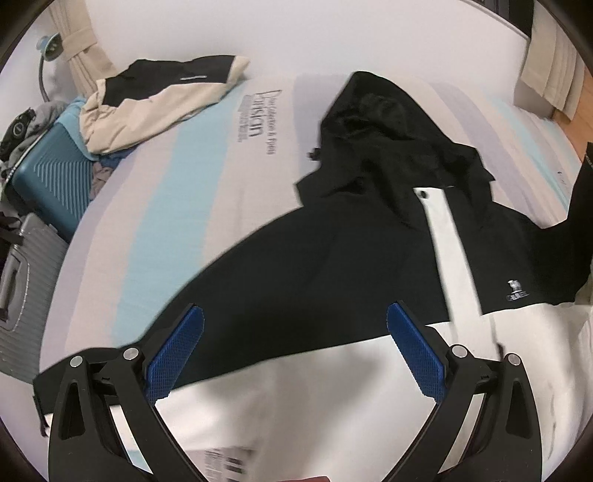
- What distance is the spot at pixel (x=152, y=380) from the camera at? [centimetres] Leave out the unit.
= 5.5
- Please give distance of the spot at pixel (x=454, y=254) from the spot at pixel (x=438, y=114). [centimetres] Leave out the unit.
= 42.2
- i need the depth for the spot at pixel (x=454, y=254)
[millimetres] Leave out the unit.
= 235
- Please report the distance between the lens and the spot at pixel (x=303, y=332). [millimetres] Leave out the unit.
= 208
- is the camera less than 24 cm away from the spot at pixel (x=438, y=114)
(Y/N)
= N
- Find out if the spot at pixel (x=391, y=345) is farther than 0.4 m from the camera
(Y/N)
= N
